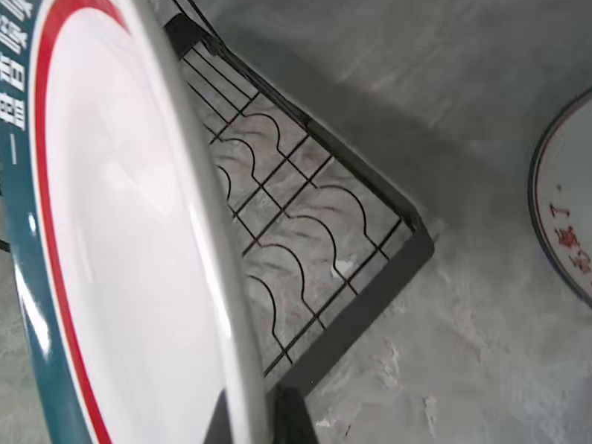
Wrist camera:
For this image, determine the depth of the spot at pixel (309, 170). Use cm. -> 47.4
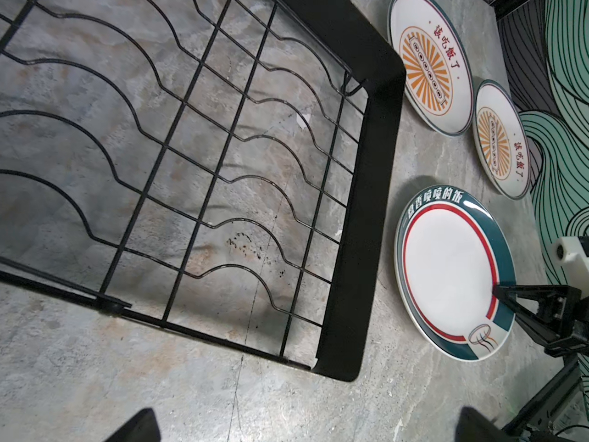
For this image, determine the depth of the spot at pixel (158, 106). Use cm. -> 22.9
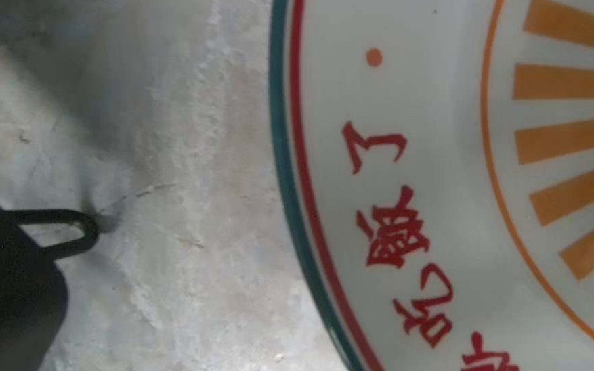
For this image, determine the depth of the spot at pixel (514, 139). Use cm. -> 9.4
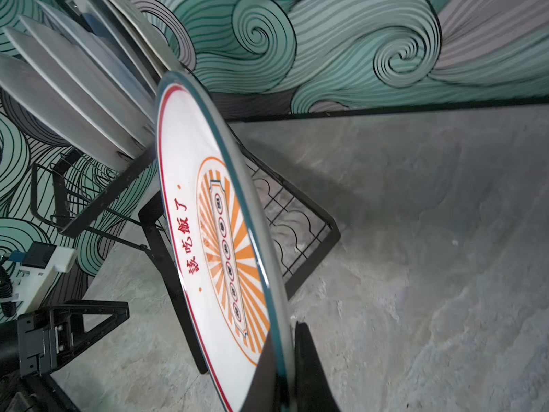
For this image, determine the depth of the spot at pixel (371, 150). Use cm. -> 45.9
